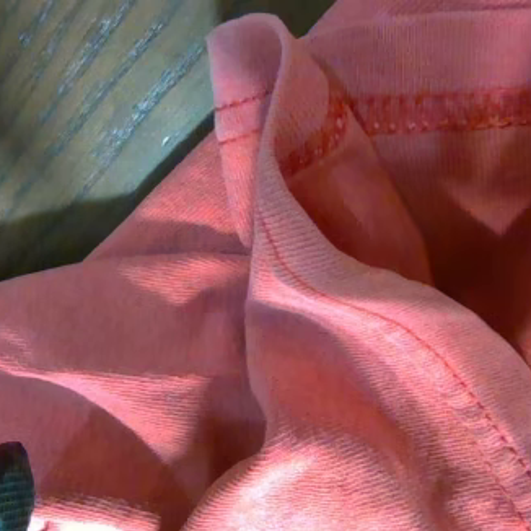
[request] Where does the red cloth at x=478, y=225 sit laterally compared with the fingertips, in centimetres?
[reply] About 4.3 cm right, I think.
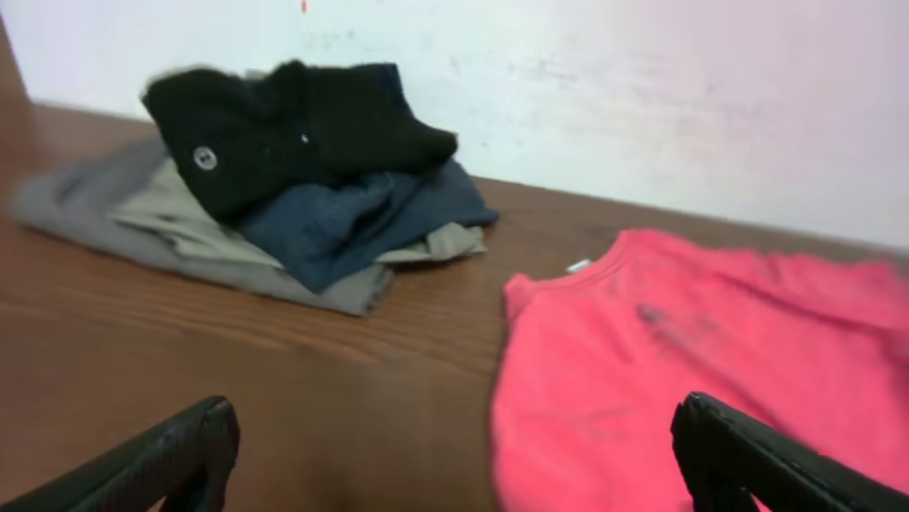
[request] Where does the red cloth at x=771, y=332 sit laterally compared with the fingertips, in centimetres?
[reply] About 29.3 cm right, I think.
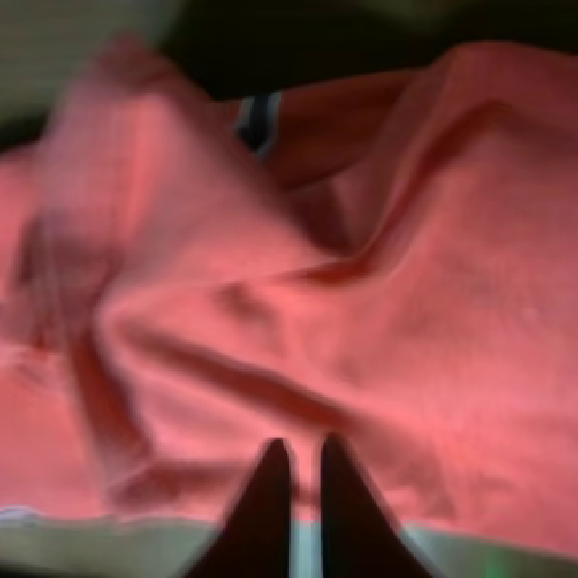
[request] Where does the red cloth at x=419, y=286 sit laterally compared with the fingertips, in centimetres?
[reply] About 3.2 cm right, I think.
